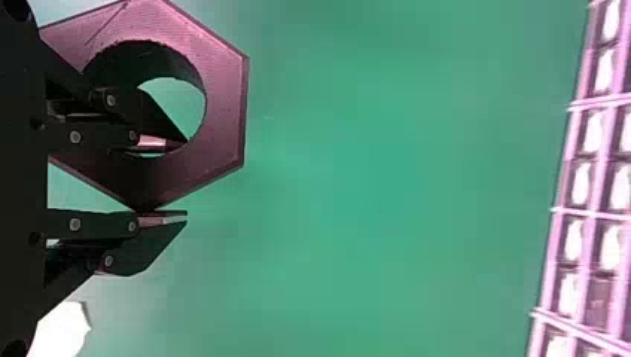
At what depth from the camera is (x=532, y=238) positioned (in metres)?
0.49

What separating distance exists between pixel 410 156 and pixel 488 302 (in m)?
0.26

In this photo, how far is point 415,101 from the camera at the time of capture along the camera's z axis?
38.5 centimetres

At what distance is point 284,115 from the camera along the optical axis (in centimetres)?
32.6

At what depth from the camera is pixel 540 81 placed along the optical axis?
0.48 m

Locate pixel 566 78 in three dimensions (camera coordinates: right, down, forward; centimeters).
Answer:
(39.1, -16.2, 49.8)

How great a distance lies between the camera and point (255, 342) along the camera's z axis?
325 mm

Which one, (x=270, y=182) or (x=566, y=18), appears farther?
(x=566, y=18)

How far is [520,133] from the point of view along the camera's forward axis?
465 millimetres

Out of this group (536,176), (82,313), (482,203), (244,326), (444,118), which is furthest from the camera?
(536,176)

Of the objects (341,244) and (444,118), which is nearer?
(341,244)

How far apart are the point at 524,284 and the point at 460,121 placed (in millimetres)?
282

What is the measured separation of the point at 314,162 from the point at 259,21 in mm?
149

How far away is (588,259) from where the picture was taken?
0.45 meters

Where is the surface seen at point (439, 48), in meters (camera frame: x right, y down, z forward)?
(0.152, -0.165, 0.395)

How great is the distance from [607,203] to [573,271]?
0.355 ft

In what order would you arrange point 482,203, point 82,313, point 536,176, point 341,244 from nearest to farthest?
point 82,313, point 341,244, point 482,203, point 536,176

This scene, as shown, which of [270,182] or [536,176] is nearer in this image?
[270,182]

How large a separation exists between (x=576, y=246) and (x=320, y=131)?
0.42 m

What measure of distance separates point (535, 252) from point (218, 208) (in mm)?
480

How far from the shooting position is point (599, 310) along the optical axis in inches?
17.07

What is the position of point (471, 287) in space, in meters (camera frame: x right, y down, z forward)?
(0.214, 0.148, 0.443)

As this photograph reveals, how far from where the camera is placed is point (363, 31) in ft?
1.16
